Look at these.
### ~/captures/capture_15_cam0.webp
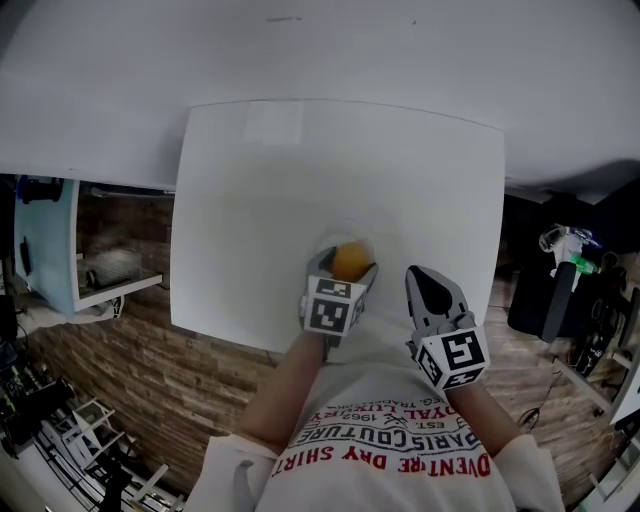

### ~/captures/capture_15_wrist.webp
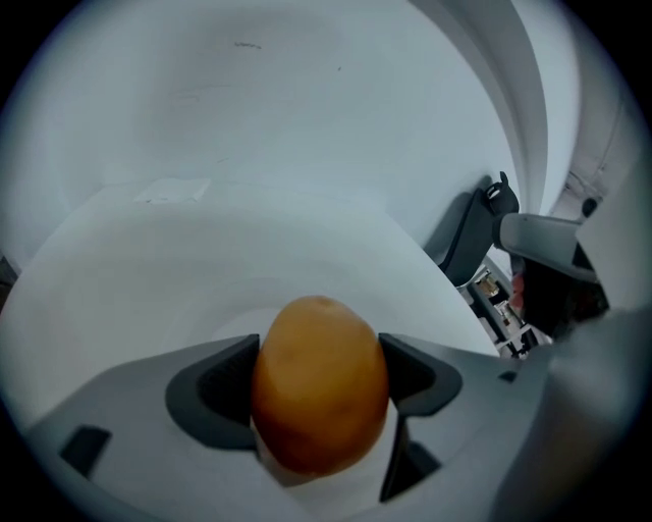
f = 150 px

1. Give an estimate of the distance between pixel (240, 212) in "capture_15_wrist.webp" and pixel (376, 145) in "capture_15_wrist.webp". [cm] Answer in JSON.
{"estimate_cm": 33.7}
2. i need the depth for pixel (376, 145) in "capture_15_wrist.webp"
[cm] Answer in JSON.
{"estimate_cm": 30.8}
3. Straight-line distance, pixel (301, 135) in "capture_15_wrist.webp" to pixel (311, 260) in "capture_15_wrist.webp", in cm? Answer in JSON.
{"estimate_cm": 26.2}
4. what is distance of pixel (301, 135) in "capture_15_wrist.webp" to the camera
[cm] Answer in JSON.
{"estimate_cm": 25.8}
